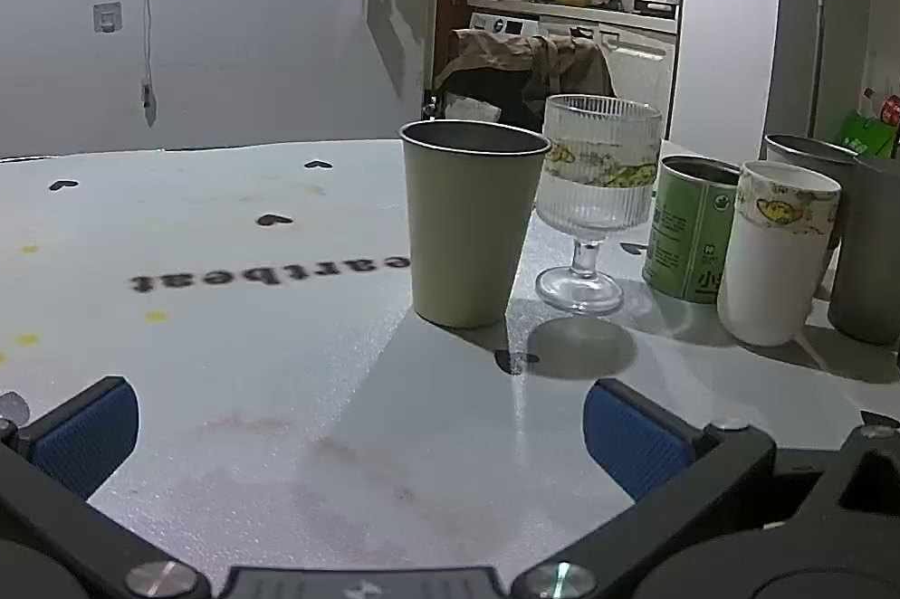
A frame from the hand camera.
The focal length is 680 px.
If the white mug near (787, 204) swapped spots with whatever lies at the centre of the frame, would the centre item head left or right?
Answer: right
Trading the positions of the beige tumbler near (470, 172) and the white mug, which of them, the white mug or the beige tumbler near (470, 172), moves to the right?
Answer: the beige tumbler
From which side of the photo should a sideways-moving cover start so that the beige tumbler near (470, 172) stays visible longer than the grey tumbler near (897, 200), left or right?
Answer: right
